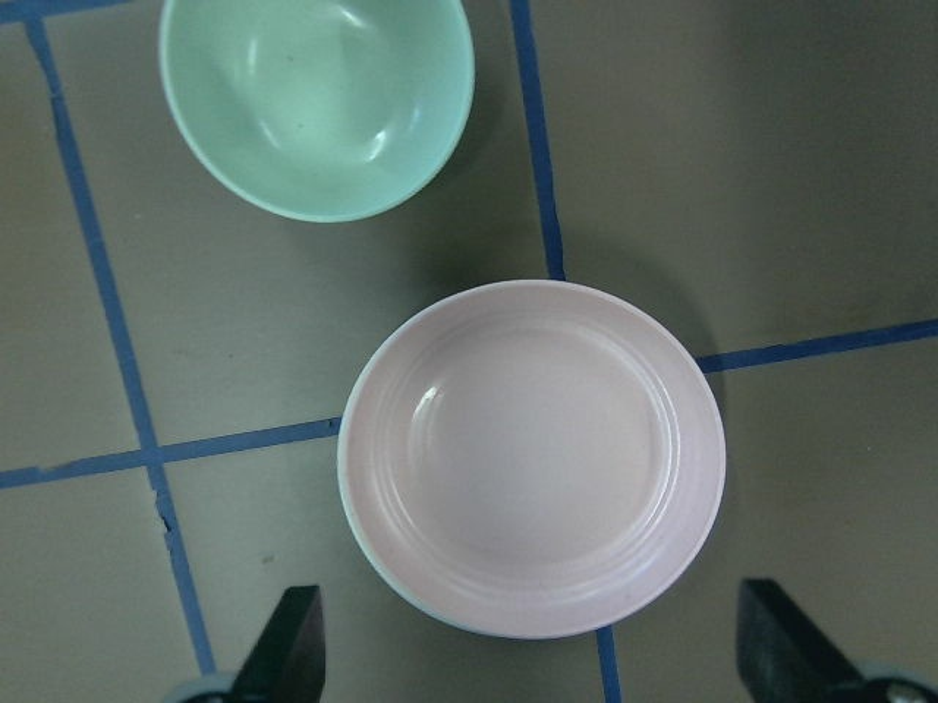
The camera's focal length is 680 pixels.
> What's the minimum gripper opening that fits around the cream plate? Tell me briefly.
8.1 inches
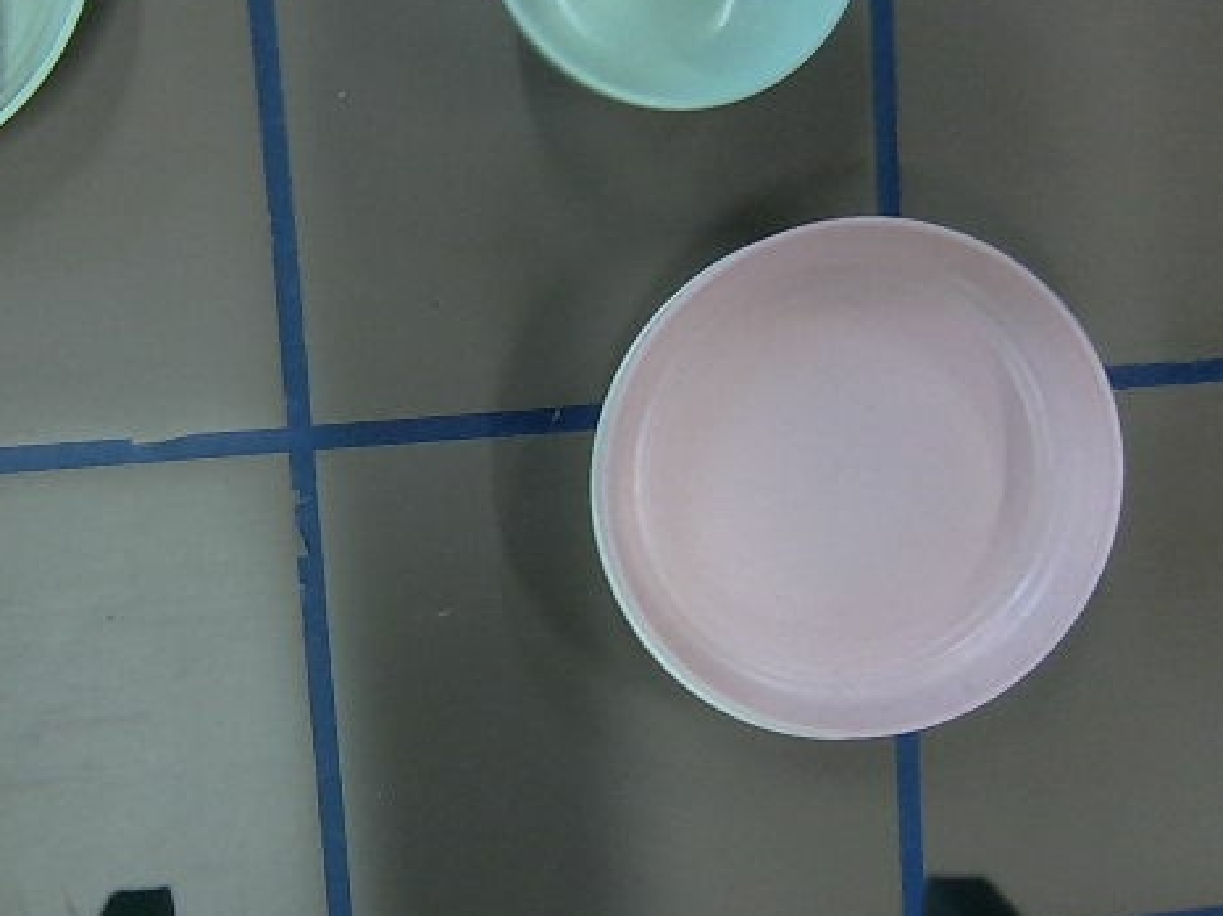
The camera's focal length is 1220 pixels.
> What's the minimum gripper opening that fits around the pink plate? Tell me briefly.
8.2 inches
